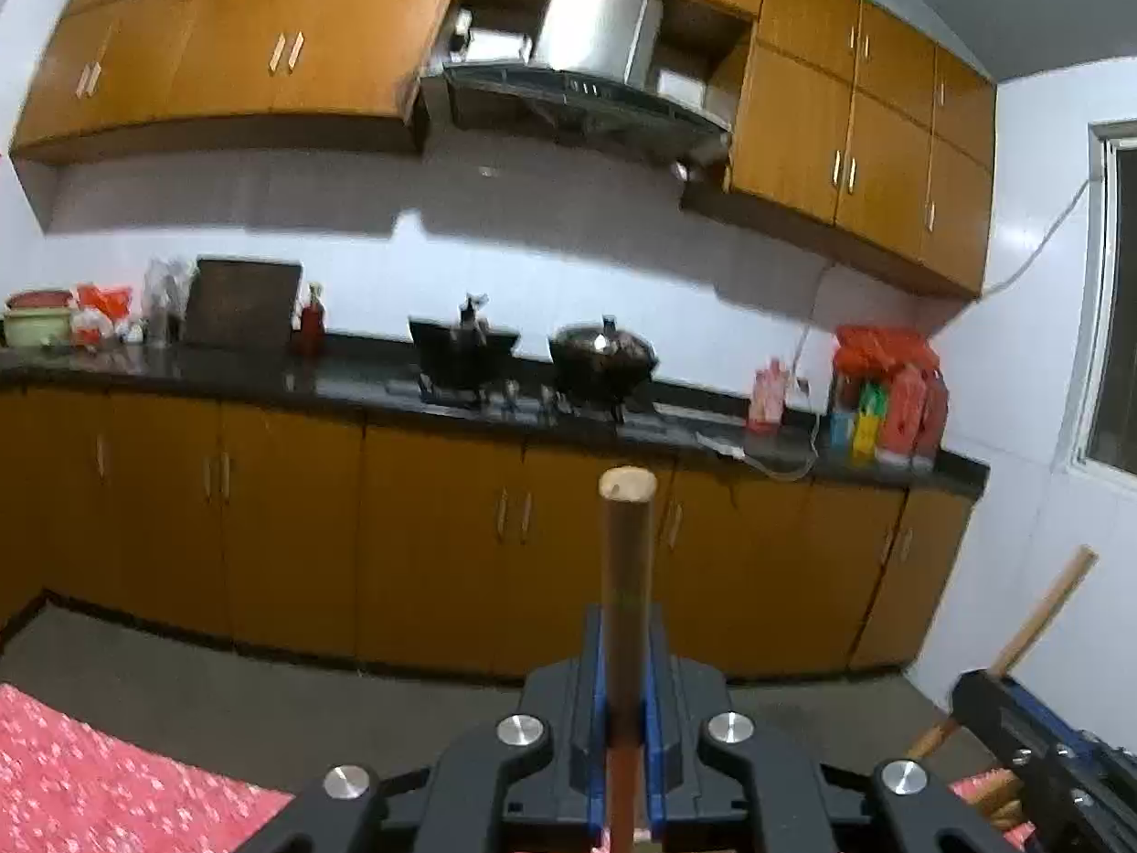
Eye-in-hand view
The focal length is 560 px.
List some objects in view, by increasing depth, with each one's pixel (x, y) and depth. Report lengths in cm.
wooden cabinet: [165, 505], 107.6 cm
wooden cabinet: [289, 484], 115.8 cm
wooden cabinet: [438, 514], 127.4 cm
wooden cabinet: [896, 64], 138.4 cm
wooden cabinet: [788, 148], 141.1 cm
wooden cabinet: [964, 101], 148.2 cm
wooden cabinet: [882, 201], 152.7 cm
wooden cabinet: [958, 212], 160.3 cm
wooden cabinet: [925, 546], 169.3 cm
red plastic bag: [863, 352], 189.7 cm

